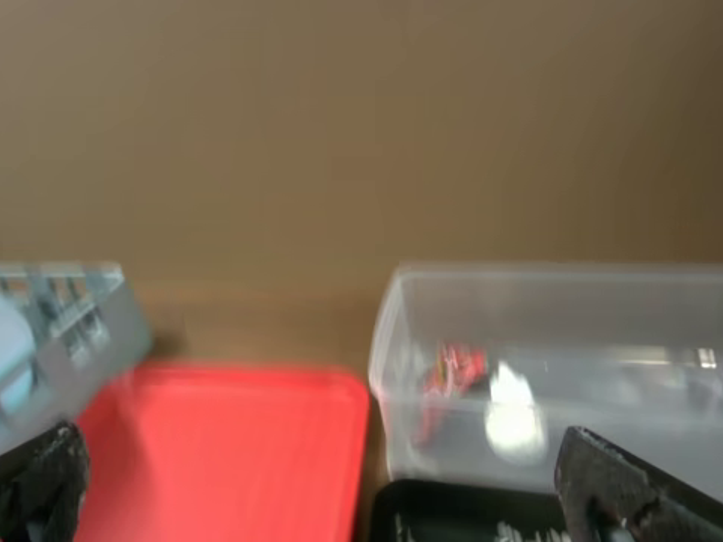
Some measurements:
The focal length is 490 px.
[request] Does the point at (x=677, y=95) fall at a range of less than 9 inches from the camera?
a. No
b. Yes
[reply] a.
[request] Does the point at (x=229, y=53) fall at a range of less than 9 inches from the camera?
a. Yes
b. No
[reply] b.
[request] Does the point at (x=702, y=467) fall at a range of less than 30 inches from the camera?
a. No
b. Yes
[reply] b.
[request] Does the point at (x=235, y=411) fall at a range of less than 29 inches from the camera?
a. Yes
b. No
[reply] a.
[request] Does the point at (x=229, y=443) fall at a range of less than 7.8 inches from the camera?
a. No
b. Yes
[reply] a.
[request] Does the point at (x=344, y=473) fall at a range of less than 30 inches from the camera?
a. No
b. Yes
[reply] b.
